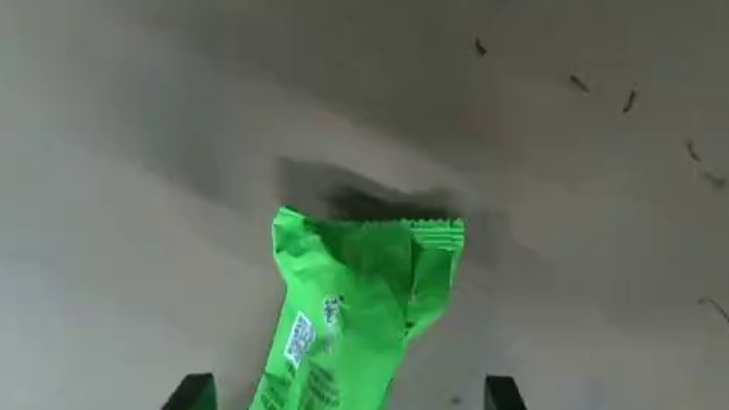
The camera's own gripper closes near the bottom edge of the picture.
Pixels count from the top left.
In gripper coordinates, how is the green chips packet located at column 369, row 284 offset from the fingertips?
Answer: 0.004m right; 0.023m up; 0.020m forward
